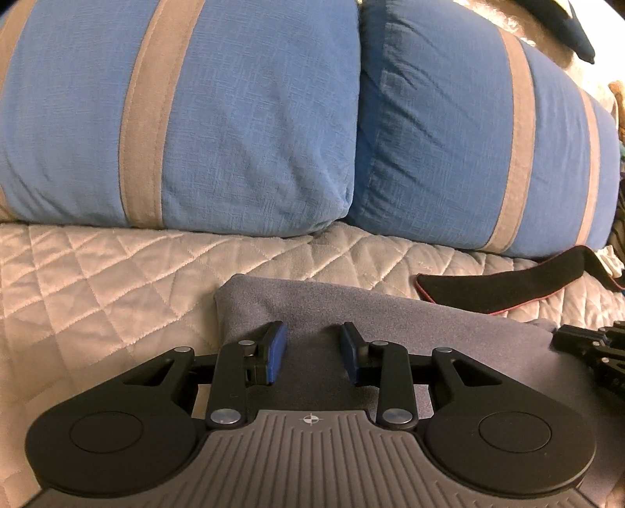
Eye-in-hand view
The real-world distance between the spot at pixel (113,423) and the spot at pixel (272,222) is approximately 0.22 metres.
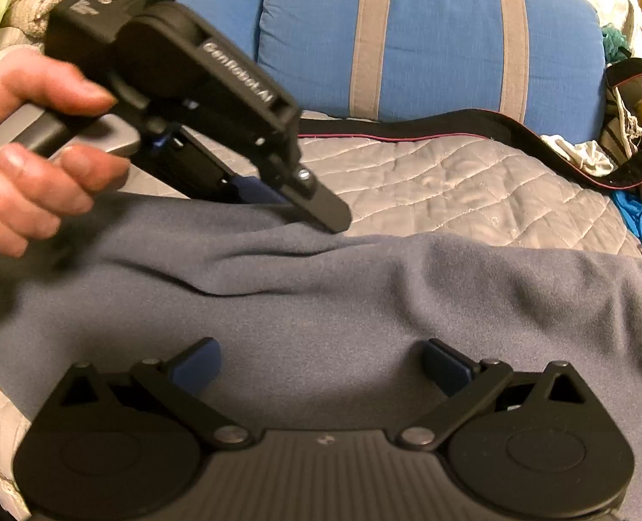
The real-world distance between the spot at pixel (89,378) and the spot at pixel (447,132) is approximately 0.41 metres.
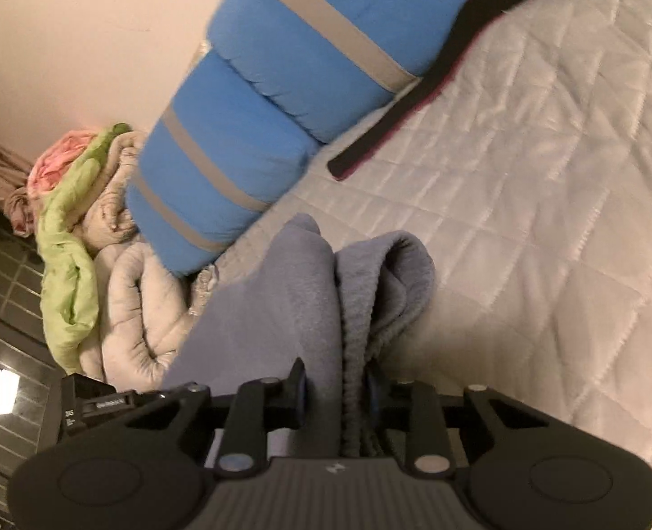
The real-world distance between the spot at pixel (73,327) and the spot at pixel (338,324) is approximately 0.78 metres.
